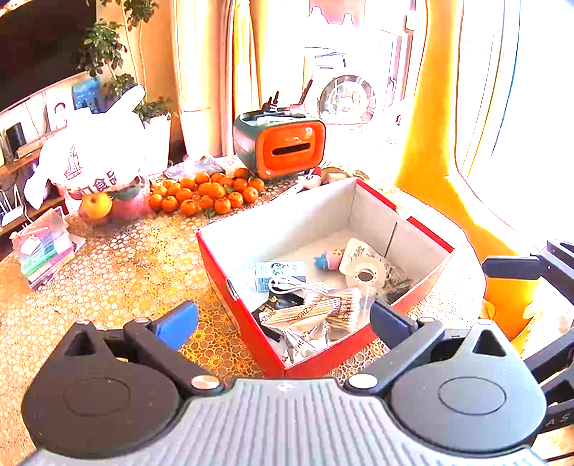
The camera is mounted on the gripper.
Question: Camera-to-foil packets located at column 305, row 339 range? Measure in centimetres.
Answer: 29.1

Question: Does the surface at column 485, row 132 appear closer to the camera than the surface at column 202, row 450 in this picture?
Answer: No

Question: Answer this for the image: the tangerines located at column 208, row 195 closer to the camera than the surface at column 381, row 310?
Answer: No

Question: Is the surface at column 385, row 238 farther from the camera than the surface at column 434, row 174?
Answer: No

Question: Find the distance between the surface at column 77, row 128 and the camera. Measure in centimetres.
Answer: 34.4

